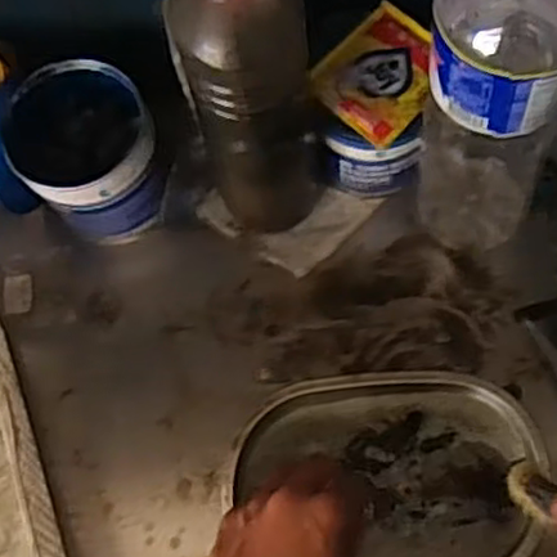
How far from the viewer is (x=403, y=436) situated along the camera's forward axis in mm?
580

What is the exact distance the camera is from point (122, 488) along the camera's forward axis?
601 millimetres

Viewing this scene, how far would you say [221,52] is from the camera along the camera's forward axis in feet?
1.523

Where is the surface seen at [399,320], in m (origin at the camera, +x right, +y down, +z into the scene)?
(0.093, 0.033, 0.624)

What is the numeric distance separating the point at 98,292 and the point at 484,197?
31.1 cm

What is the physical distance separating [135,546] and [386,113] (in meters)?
0.349

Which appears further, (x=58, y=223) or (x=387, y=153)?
(x=58, y=223)

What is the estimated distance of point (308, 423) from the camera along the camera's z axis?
592mm

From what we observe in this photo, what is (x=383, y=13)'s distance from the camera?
2.019ft

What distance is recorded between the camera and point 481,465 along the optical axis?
22.41 inches

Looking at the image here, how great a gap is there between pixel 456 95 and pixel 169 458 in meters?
0.329

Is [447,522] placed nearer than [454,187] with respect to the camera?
Yes

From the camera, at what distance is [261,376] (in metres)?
0.621

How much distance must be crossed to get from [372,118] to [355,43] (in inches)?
2.61

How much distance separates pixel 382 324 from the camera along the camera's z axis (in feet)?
2.051

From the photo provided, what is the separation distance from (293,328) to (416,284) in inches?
3.97

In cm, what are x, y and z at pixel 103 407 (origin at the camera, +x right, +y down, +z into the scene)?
(-12.8, 9.7, 63.7)

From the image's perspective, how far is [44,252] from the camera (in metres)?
0.686

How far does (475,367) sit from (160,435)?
239 millimetres

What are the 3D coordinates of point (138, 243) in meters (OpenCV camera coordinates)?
(-0.108, -0.026, 0.683)

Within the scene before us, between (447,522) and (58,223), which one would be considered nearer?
(447,522)
